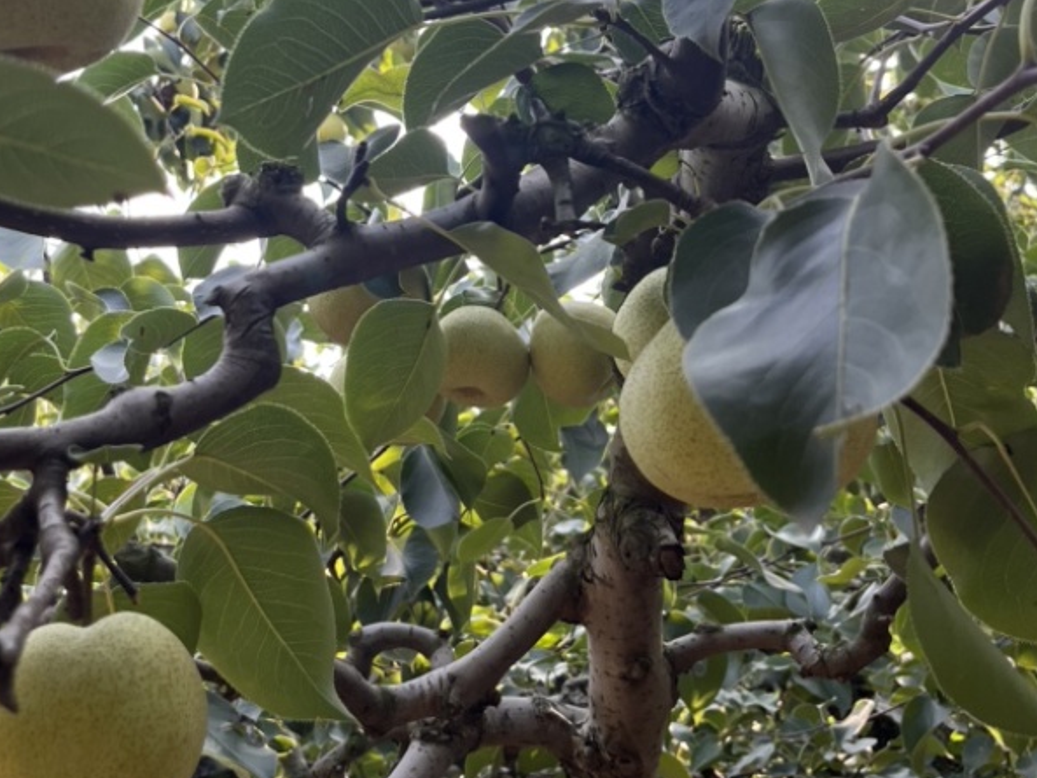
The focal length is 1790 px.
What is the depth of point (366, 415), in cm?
92.8
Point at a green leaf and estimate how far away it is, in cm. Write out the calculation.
Location: (826, 326)
Edges: (749, 467), (911, 173)
Size in the image = sqrt((911 - 749)^2 + (467 - 173)^2) = 336 px
Actual size: about 9.3 cm
Depth = focal length * actual size / size in the image = 1790 * 9.3 / 336 = 49.5 cm
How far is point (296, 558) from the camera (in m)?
0.785
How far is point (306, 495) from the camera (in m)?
0.780
